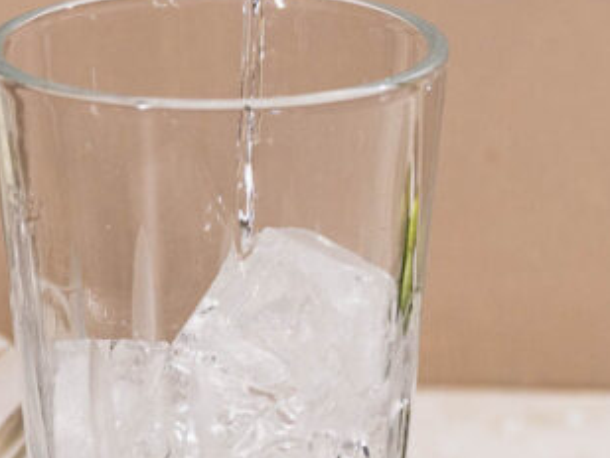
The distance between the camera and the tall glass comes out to sixty-three centimetres.
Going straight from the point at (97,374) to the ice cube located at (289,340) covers four centimetres.
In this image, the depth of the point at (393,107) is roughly sixty-three centimetres.
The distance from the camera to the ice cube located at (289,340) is sixty-three centimetres.
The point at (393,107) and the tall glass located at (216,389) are six centimetres apart.
